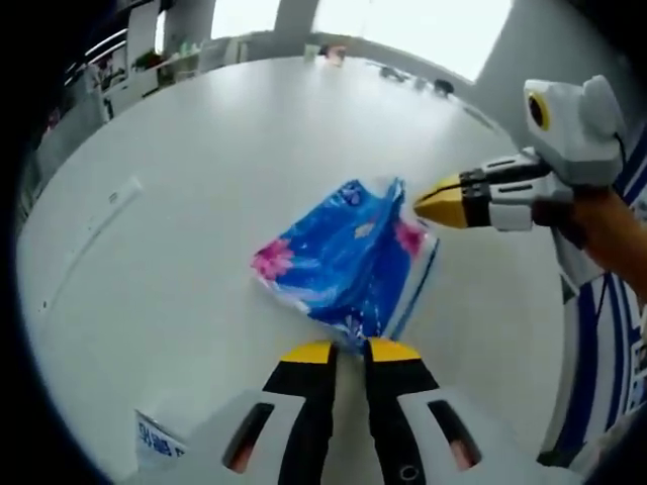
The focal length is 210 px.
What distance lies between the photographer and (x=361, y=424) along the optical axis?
0.342ft

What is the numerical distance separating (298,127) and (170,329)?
288 millimetres

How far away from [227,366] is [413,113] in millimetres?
576

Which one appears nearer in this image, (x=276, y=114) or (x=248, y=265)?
(x=248, y=265)

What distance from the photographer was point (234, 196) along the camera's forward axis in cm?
17.9

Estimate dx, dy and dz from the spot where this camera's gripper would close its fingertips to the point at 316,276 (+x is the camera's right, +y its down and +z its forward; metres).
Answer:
(-0.015, -0.033, 0.013)

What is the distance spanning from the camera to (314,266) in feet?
0.472

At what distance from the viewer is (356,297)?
0.433 ft

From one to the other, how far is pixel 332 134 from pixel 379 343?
0.890ft

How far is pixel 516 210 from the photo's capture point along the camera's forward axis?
4.34 inches

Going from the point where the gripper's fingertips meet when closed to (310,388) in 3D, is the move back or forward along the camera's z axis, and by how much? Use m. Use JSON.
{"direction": "back", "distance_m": 0.054}

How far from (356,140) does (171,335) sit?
308 millimetres

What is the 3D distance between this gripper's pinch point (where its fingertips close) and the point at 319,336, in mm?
18

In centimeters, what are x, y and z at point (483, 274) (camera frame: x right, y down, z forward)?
(15.1, 2.7, 19.6)

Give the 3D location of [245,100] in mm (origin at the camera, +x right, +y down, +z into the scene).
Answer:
(-190, -286, 308)

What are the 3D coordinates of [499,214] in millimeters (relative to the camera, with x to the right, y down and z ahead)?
(110, -24, 120)

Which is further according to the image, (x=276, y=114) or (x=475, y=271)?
(x=276, y=114)

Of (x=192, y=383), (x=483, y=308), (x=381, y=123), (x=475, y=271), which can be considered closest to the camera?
(x=192, y=383)

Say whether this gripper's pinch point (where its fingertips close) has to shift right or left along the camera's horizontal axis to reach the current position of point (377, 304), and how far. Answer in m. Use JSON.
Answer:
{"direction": "right", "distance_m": 0.025}

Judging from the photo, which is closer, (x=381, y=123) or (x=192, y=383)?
(x=192, y=383)

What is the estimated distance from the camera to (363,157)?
10.05 inches

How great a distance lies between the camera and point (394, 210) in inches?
6.56

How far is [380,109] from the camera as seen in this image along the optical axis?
1.266 ft

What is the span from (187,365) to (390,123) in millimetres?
443

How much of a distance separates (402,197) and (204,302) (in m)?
0.176

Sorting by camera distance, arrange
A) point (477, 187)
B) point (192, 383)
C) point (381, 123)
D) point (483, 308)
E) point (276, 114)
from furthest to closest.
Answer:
point (381, 123) > point (276, 114) > point (483, 308) > point (477, 187) > point (192, 383)

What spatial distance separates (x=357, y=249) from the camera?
0.149m
